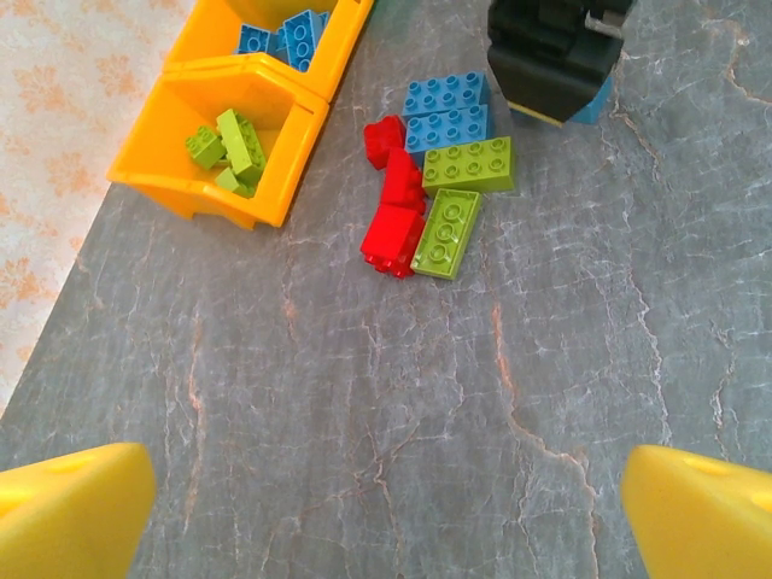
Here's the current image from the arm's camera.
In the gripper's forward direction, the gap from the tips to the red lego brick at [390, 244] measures 9.4 in.
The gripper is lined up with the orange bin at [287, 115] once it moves 3.6 in left and 1.1 in up.
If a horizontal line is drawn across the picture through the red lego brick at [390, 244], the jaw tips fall below it.
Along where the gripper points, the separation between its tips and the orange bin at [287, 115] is 15.4 in.
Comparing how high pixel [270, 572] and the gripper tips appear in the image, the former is lower.
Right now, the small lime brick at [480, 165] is 10.7 in from the gripper tips.
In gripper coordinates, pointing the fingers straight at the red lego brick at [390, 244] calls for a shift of 0.1 in right and 1.6 in down.
